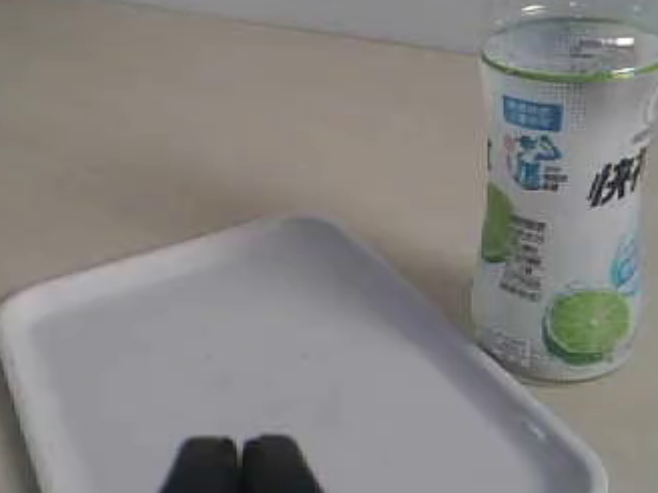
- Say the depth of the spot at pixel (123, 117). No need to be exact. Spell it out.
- Seventy-one centimetres.
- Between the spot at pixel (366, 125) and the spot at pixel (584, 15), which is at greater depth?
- The spot at pixel (366, 125).
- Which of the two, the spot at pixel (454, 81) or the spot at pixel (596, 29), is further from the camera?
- The spot at pixel (454, 81).
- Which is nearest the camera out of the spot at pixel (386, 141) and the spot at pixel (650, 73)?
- The spot at pixel (650, 73).
